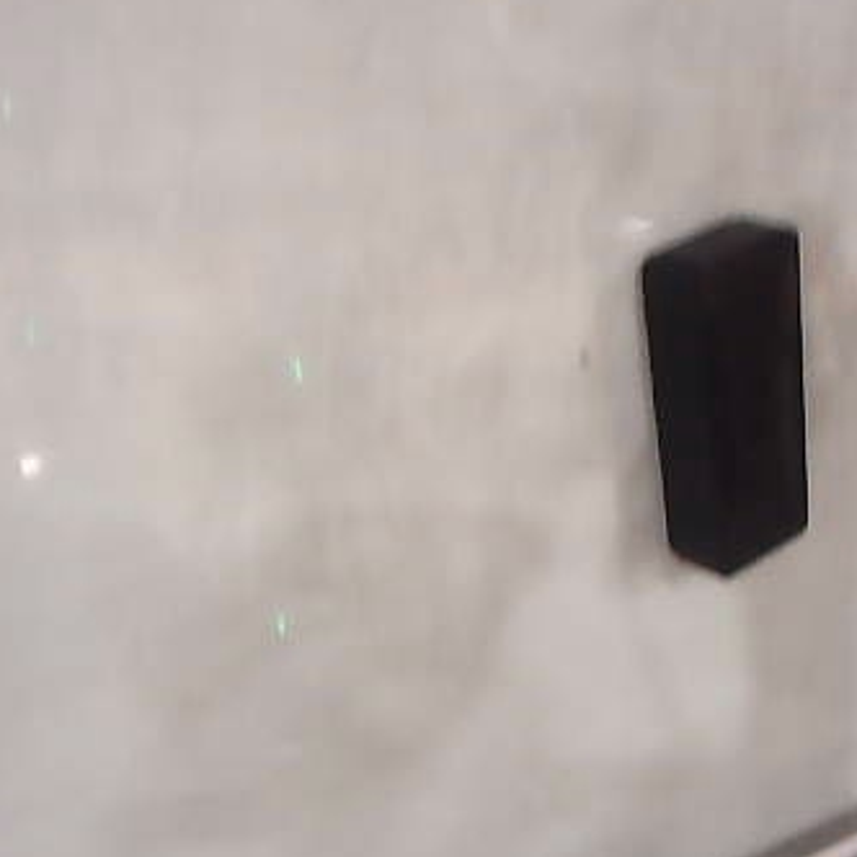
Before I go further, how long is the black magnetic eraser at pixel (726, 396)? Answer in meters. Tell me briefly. The length of the black magnetic eraser at pixel (726, 396) is about 0.134 m.
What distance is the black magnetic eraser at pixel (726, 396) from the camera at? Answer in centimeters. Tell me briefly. The depth of the black magnetic eraser at pixel (726, 396) is 41.2 cm.
